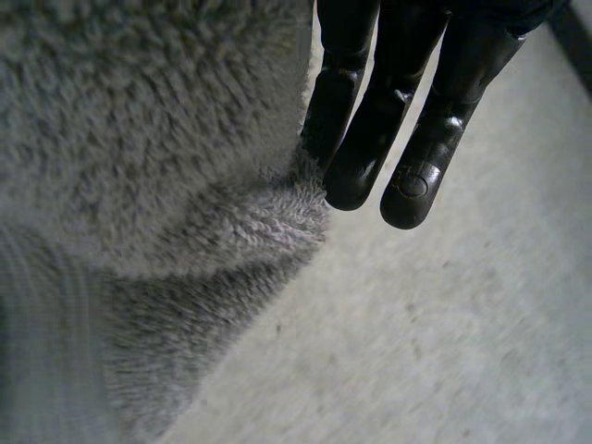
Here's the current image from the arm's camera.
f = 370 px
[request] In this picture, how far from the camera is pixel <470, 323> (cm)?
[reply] 68.5
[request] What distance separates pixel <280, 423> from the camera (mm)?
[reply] 547
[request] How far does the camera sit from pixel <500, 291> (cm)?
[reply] 72.1
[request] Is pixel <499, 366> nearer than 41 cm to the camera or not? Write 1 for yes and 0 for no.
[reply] 0
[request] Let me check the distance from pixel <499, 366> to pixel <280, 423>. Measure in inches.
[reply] 17.0
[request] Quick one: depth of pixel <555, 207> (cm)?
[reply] 81.7
